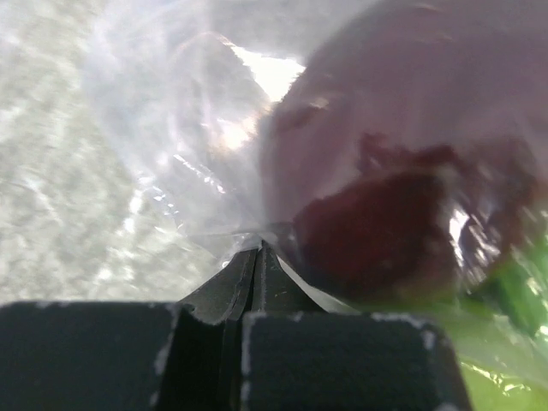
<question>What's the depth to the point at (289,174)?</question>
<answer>about 14.1 cm</answer>
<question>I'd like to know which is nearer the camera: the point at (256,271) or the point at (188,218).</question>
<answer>the point at (256,271)</answer>
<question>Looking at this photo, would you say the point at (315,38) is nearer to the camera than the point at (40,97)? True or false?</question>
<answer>true</answer>
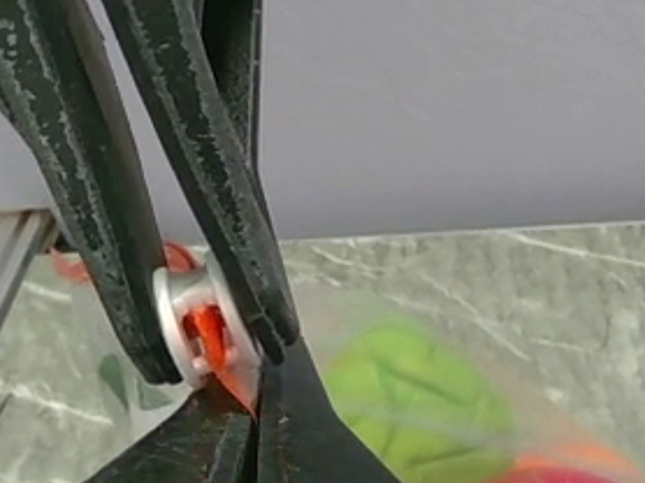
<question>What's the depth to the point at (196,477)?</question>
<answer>about 8.6 cm</answer>
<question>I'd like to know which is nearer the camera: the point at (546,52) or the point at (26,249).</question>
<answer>the point at (546,52)</answer>
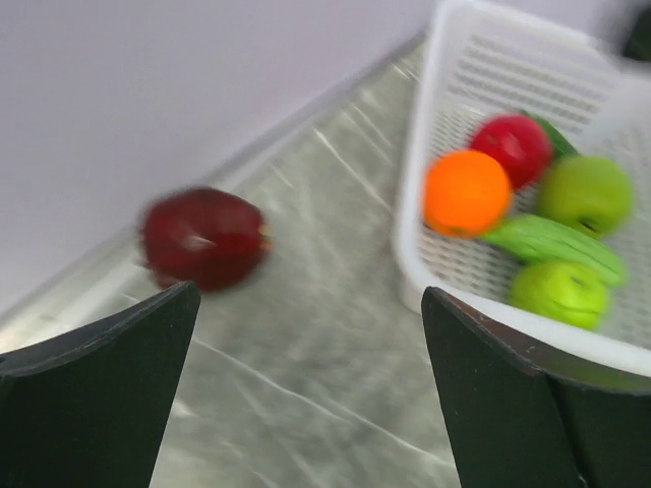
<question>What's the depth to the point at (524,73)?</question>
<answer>about 43.0 cm</answer>
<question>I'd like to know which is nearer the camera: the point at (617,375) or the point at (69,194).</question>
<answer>the point at (617,375)</answer>
